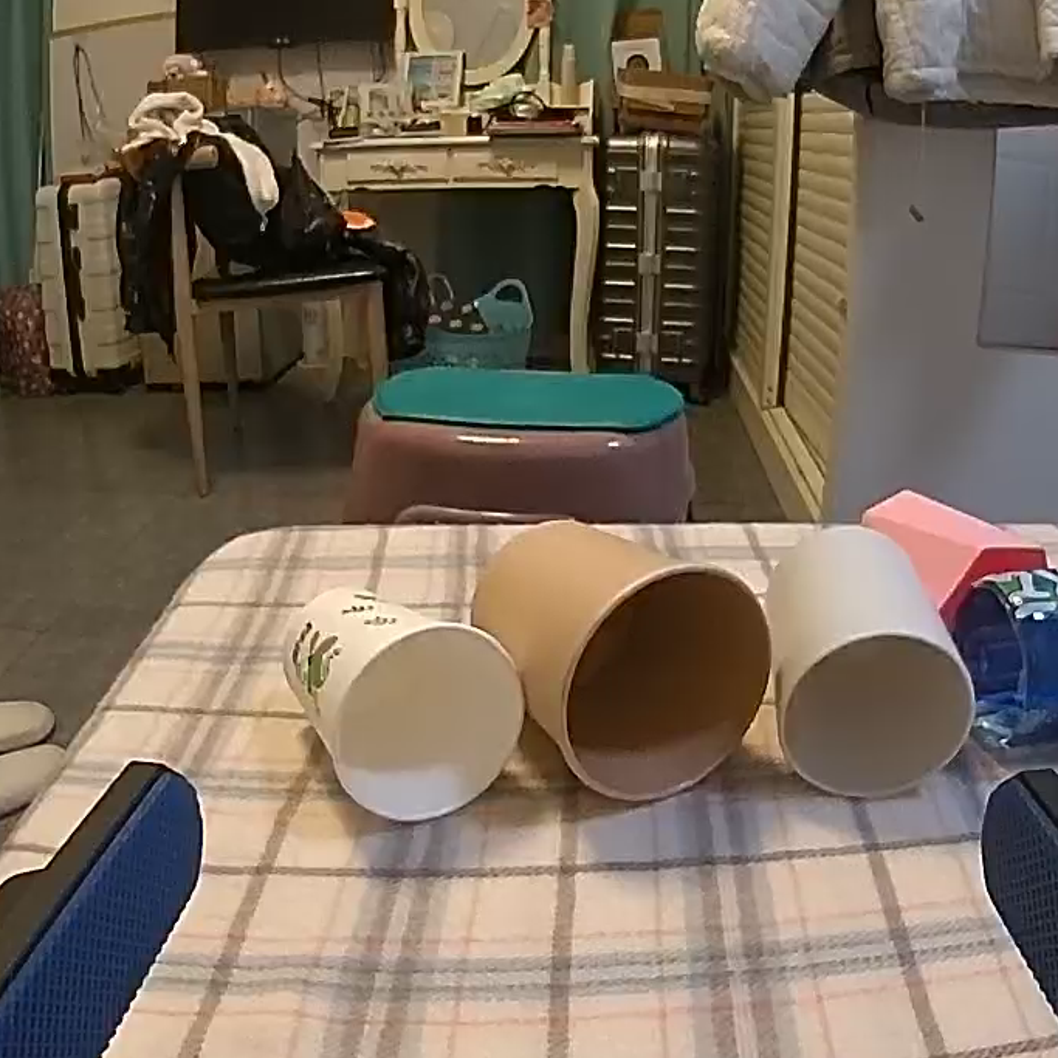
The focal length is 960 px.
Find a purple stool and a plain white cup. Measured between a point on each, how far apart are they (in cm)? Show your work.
Purple stool: at (524, 442), depth ≈ 87.0 cm
Plain white cup: at (863, 665), depth ≈ 31.7 cm
Gap across the image ≈ 19.1 cm
Depth gap = 87.0 - 31.7 = 55.3 cm
Total distance = √(gap across the image² + depth gap²) = √(19.1² + 55.3²) = 58.5 cm
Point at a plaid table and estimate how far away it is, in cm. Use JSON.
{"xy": [595, 992], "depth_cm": 25.0}
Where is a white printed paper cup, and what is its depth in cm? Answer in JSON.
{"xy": [401, 707], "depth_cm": 30.6}
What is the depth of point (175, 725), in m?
0.361
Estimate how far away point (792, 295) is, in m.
2.070
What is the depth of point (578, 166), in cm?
234.2
